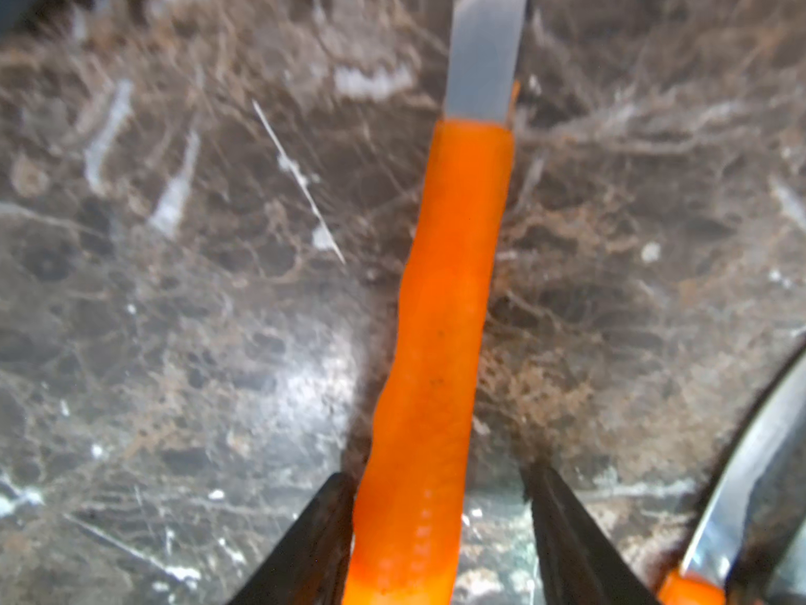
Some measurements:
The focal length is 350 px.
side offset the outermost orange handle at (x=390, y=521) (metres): left by 0.013
